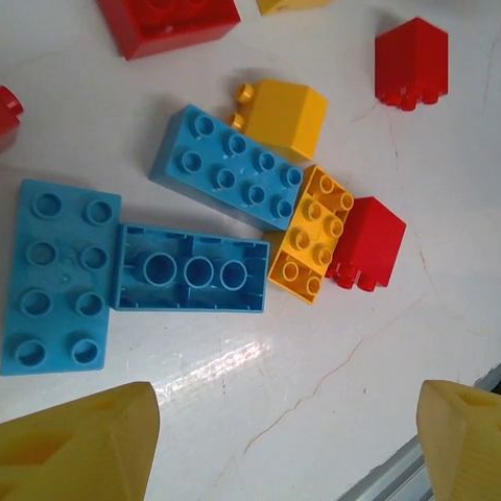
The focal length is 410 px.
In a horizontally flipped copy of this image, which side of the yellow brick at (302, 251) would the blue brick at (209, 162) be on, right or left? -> Right
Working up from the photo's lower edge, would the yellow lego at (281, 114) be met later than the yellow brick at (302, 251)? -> Yes
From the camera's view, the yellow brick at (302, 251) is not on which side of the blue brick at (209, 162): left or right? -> Left
